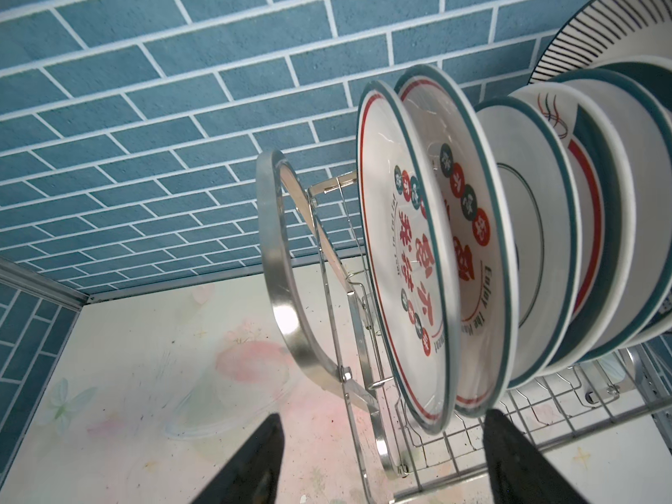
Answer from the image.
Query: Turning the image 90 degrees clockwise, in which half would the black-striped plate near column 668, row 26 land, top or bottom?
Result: bottom
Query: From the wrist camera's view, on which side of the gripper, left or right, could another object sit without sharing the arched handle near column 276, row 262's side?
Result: right
